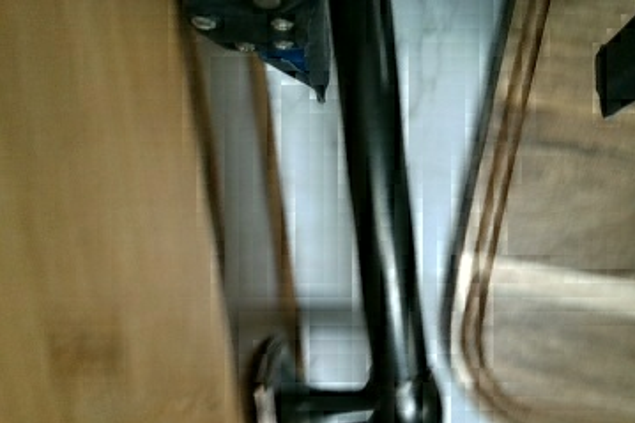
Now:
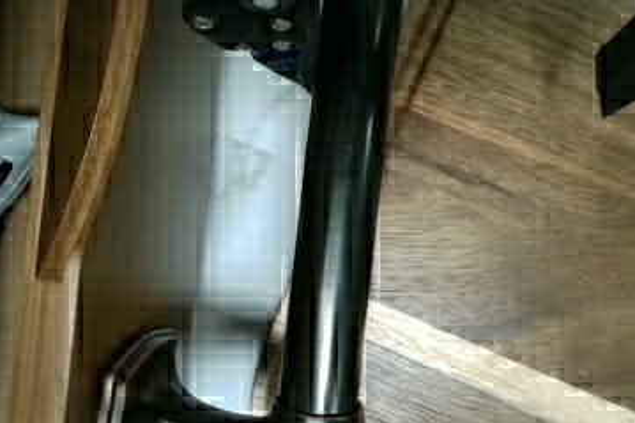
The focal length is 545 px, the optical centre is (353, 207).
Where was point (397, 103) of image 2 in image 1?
[519, 102]
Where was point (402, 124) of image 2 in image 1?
[527, 119]
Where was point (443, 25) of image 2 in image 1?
[545, 28]
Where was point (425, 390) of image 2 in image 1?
[588, 325]
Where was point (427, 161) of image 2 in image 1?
[554, 145]
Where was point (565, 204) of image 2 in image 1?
out of view
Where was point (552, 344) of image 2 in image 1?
out of view
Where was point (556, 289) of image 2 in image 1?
out of view
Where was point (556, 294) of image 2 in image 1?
out of view
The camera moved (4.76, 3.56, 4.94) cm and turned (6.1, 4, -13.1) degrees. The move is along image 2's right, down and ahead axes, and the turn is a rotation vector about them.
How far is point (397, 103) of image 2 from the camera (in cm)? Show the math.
Same point in image 1: (519, 102)
Lens distortion: small
Corrected for the turn = (519, 102) rotated by (-6.1, -4, 13.1) degrees = (489, 197)
Shift in y = 197 - 103 = 94 px
Pixels from centre = 197 - 207 = -10 px
Depth = (focal length · move down - pixels from centre · move ahead) / shift = (545 · 3.56 - (-10) · 4.94) / 94 = (1940.2 - (-49.4)) / 94 = 1989.6 / 94 = 21.2 cm
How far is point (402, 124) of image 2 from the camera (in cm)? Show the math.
Same point in image 1: (527, 119)
Lens distortion: small
Corrected for the turn = (527, 119) rotated by (-6.1, -4, 13.1) degrees = (493, 215)
Shift in x = 493 - 402 = 91 px
Pixels from centre = 493 - 353 = 140 px
Depth = (focal length · move right - pixels from centre · move ahead) / shift = (545 · 4.76 - 140 · 4.94) / 91 = (2594.2 - 691.6) / 91 = 1902.6 / 91 = 20.9 cm
